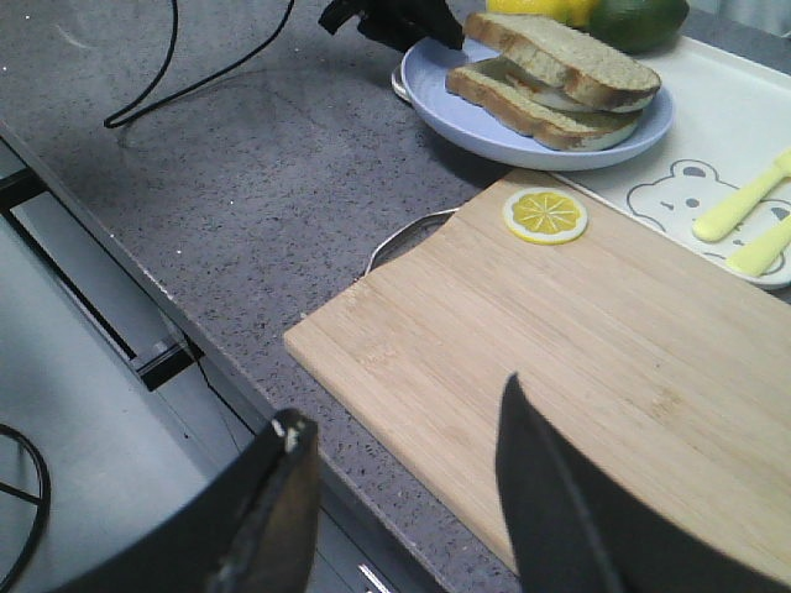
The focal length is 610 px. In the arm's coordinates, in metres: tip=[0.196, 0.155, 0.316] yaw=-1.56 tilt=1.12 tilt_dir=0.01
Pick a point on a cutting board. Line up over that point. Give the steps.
Cutting board: pixel (649, 352)
Going straight down, the gripper lands: below the picture
Offset right in the picture ≈ 0.143 m
Offset up in the picture ≈ 0.157 m
Picture right, in the arm's axes = (cos(yaw), sin(yaw)) = (cos(-1.56), sin(-1.56)) = (0.011, -1.000)
Picture up, in the arm's axes = (-sin(yaw), cos(yaw)) = (1.000, 0.011)
Move = offset right * picture right + offset up * picture up = 0.143 * (0.011, -1.000) + 0.157 * (1.000, 0.011) = (0.159, -0.141) m
New position = tip + move = (0.196, 0.155) + (0.159, -0.141) = (0.355, 0.014) m
Distance to move = sqrt(0.159^2 + (-0.141)^2) = 0.213 m
Already lined up (within 0.02 m)? 0.213 >= 0.02, so no
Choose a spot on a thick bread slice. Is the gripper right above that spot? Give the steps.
Thick bread slice: pixel (478, 83)
Going straight down, the gripper lands: below the picture
Offset right in the picture ≈ 0.068 m
Offset up in the picture ≈ 0.412 m
Picture right, in the arm's axes = (cos(yaw), sin(yaw)) = (cos(-1.56), sin(-1.56)) = (0.011, -1.000)
Picture up, in the arm's axes = (-sin(yaw), cos(yaw)) = (1.000, 0.011)
Move = offset right * picture right + offset up * picture up = 0.068 * (0.011, -1.000) + 0.412 * (1.000, 0.011) = (0.413, -0.063) m
New position = tip + move = (0.196, 0.155) + (0.413, -0.063) = (0.609, 0.092) m
Distance to move = sqrt(0.413^2 + (-0.063)^2) = 0.418 m
Lined up (within 0.02 m)? 0.418 >= 0.02, so no
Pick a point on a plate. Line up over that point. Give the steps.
Plate: pixel (438, 105)
Going straight down, the gripper lands: below the picture
Offset right in the picture ≈ 0.034 m
Offset up in the picture ≈ 0.403 m
Picture right, in the arm's axes = (cos(yaw), sin(yaw)) = (cos(-1.56), sin(-1.56)) = (0.011, -1.000)
Picture up, in the arm's axes = (-sin(yaw), cos(yaw)) = (1.000, 0.011)
Move = offset right * picture right + offset up * picture up = 0.034 * (0.011, -1.000) + 0.403 * (1.000, 0.011) = (0.403, -0.030) m
New position = tip + move = (0.196, 0.155) + (0.403, -0.030) = (0.599, 0.125) m
Distance to move = sqrt(0.403^2 + (-0.030)^2) = 0.404 m
Already lined up (within 0.02 m)? 0.404 >= 0.02, so no
